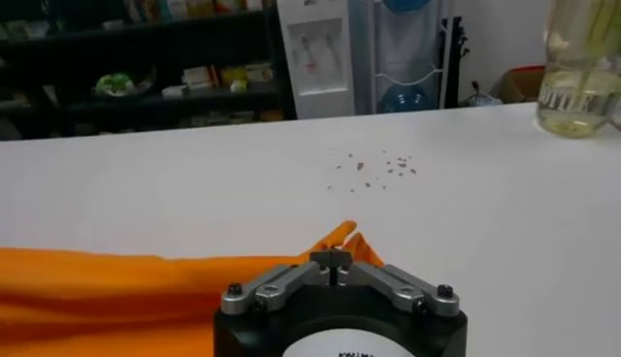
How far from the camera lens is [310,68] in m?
1.499

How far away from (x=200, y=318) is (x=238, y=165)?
25.3 centimetres

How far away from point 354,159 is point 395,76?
151.7 cm

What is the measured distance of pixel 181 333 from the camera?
0.884ft

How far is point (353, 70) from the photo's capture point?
5.858ft

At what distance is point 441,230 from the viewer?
1.072 feet

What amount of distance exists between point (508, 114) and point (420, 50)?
4.599ft

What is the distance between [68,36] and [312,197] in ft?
6.281

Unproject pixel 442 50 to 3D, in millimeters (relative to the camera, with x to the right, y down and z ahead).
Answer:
(647, -658, 1604)

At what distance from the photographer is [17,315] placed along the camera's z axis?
0.879 feet

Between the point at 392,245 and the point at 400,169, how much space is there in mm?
132

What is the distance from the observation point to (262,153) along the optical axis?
502 millimetres

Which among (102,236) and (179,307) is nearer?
(179,307)

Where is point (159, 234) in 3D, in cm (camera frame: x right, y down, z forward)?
(-18.5, 6.3, 38.4)

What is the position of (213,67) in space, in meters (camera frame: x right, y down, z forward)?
(-0.566, -0.647, 1.810)

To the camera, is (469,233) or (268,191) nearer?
(469,233)

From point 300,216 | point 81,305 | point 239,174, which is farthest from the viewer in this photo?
point 239,174

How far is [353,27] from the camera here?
1659 millimetres

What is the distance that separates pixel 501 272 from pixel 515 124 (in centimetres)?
27.9

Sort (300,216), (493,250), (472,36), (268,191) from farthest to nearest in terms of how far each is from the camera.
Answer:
1. (472,36)
2. (268,191)
3. (300,216)
4. (493,250)

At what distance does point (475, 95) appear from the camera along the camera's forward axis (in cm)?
166.4

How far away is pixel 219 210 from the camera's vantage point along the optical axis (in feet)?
1.324

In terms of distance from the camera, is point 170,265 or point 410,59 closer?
point 170,265
